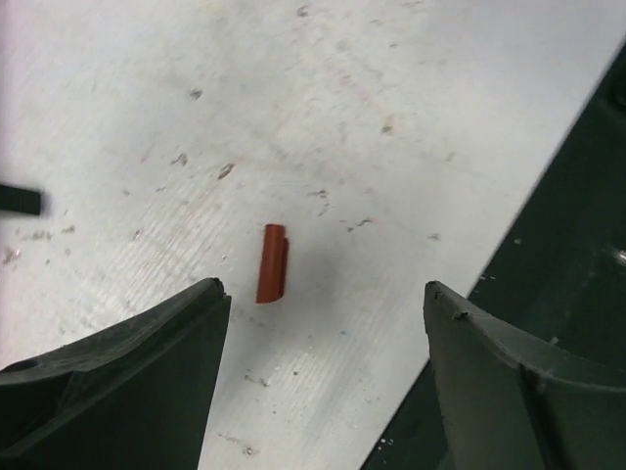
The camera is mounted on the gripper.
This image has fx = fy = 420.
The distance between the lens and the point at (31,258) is 8.5 inches.
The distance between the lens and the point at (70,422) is 2.6 inches.
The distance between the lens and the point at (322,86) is 9.5 inches.
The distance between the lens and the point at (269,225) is 9.1 inches.
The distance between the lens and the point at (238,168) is 9.2 inches.
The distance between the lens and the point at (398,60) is 9.8 inches.
